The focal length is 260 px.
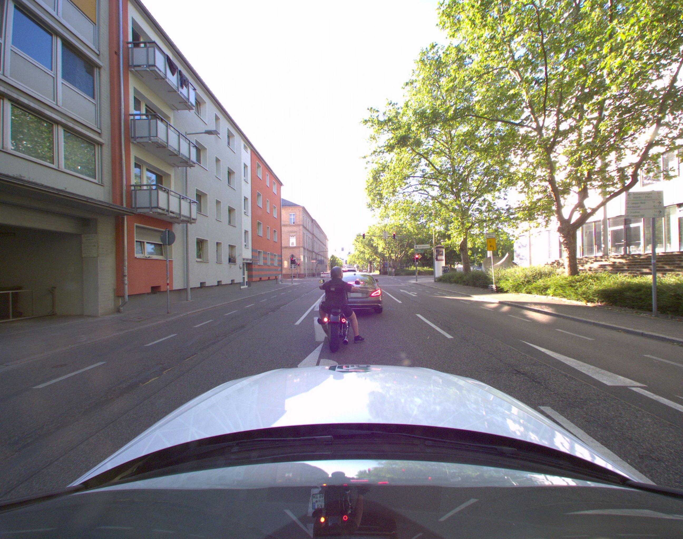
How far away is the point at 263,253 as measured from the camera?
82.7 feet

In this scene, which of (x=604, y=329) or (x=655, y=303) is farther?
(x=655, y=303)

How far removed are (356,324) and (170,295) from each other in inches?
436

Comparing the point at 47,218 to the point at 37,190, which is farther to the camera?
the point at 47,218

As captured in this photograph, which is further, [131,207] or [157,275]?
[157,275]

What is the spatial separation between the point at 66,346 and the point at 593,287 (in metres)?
16.1

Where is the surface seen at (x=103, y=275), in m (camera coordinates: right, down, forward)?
(-8.55, 0.28, 9.01)

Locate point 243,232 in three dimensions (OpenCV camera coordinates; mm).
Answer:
(-8313, -2796, 20614)

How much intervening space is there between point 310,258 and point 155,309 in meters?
47.7

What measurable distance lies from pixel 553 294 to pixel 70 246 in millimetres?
19007

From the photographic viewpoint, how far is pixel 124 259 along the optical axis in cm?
953

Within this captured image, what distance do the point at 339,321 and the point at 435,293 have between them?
12585mm

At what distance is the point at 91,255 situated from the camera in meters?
8.87

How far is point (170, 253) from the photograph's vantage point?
12.3 metres

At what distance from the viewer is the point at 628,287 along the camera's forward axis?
8.39 m

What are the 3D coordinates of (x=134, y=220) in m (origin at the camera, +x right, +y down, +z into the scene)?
(-8.43, -1.89, 10.18)

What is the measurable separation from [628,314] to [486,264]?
1080cm

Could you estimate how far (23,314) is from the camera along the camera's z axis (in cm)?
887

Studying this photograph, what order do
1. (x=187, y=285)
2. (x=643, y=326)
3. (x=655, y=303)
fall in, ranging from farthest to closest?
1. (x=187, y=285)
2. (x=655, y=303)
3. (x=643, y=326)

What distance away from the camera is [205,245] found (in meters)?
15.4

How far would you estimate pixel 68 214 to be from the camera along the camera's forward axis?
796 cm

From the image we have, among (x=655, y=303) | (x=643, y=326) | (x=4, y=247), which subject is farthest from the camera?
(x=4, y=247)

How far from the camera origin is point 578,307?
29.5 feet
